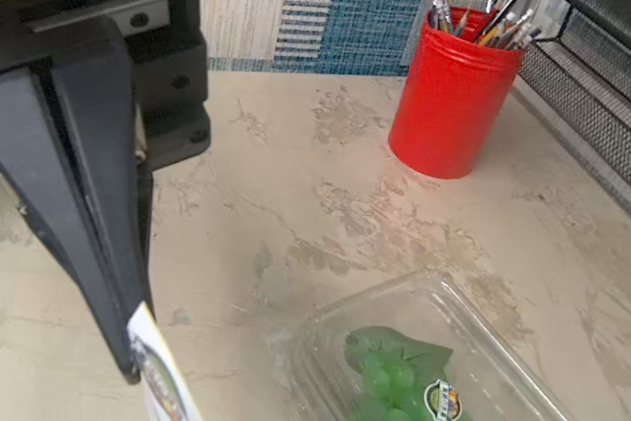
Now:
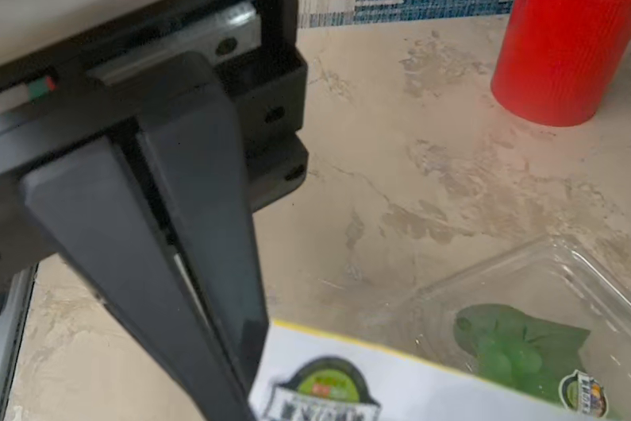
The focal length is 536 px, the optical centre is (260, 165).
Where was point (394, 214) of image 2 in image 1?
[298, 247]
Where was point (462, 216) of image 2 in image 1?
[358, 252]
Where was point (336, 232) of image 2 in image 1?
[246, 261]
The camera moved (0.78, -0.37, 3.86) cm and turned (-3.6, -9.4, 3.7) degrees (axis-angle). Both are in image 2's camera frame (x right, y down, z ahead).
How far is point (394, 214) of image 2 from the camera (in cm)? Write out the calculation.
In image 1: (298, 247)
Lens distortion: small
With the camera's turn undone = (298, 247) rotated by (3.6, 9.4, -3.7) degrees = (392, 209)
Disparity in y = 209 - 214 = -5 px, too small to triangulate
Estimated depth ≈ 46.2 cm
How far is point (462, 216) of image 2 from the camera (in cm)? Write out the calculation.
In image 1: (358, 252)
Lens distortion: small
With the camera's turn undone = (358, 252) rotated by (3.6, 9.4, -3.7) degrees = (456, 211)
Disparity in x = 456 - 462 = -6 px, too small to triangulate
Estimated depth ≈ 46.1 cm
